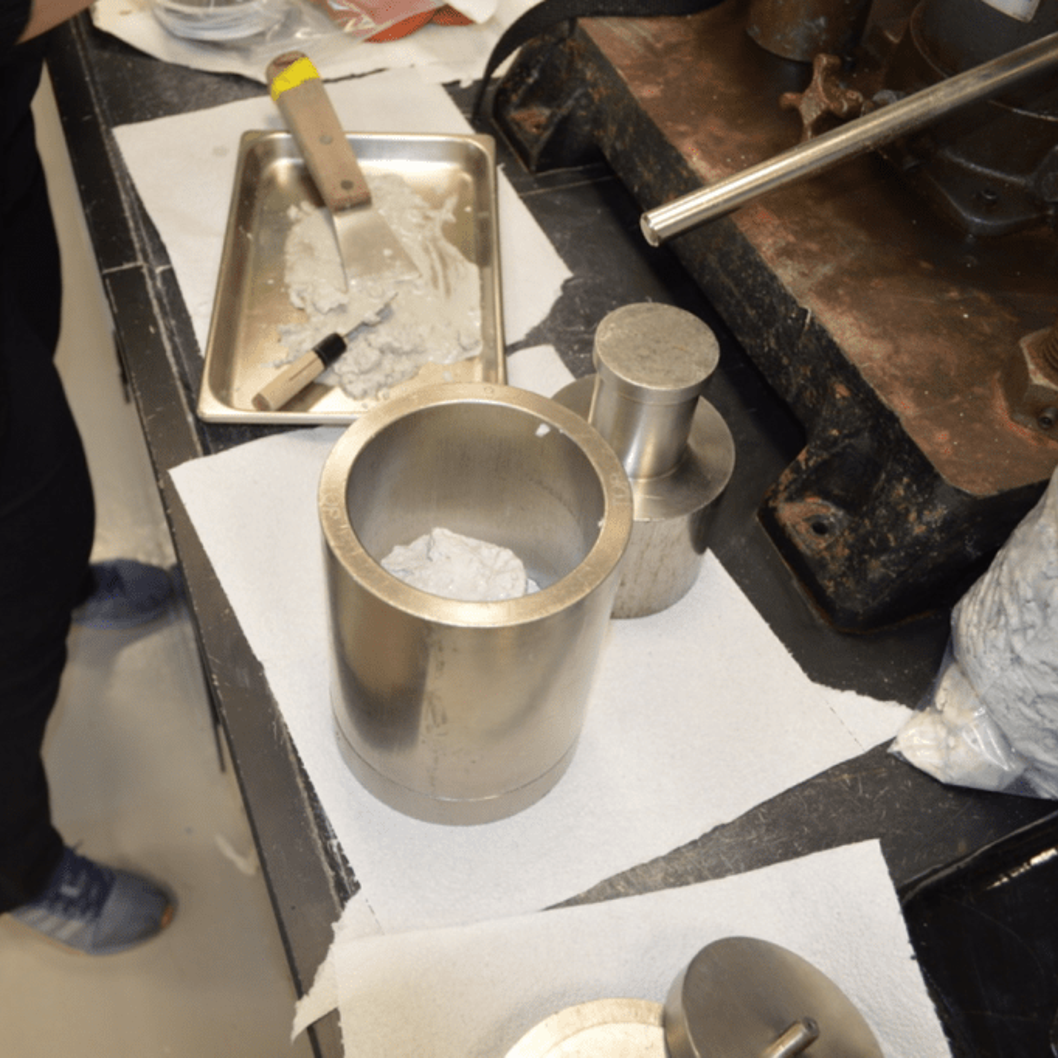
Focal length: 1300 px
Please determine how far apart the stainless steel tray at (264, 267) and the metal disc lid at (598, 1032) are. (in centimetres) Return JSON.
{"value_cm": 58.6}
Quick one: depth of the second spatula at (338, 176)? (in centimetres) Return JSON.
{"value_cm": 97.1}
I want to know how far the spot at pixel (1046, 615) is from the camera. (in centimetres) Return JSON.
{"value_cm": 63.8}
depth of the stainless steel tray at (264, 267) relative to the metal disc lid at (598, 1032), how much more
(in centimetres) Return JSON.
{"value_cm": 34.2}
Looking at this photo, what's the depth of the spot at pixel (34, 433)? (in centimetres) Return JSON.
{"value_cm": 84.0}
